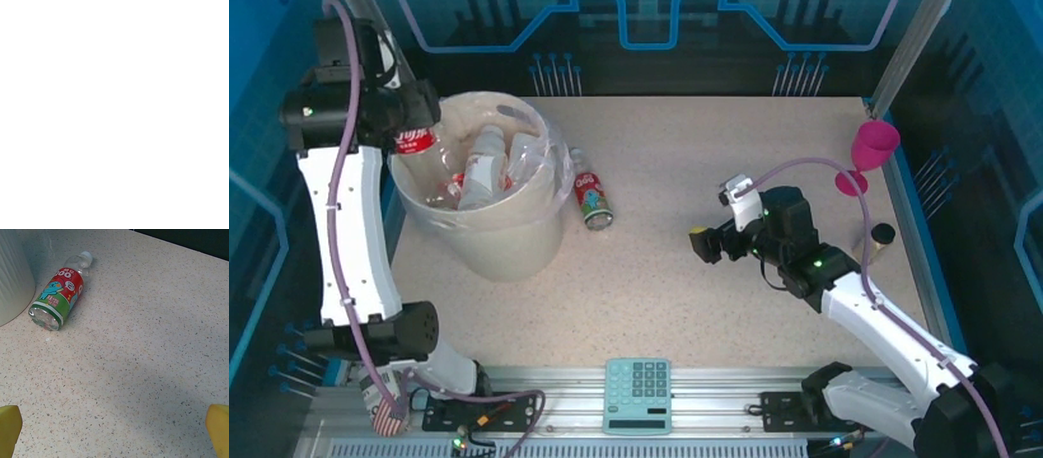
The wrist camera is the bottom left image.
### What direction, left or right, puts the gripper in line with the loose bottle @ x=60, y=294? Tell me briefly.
Left, as far as I can tell.

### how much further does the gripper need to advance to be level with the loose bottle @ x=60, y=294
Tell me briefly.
Approximately 267 mm.

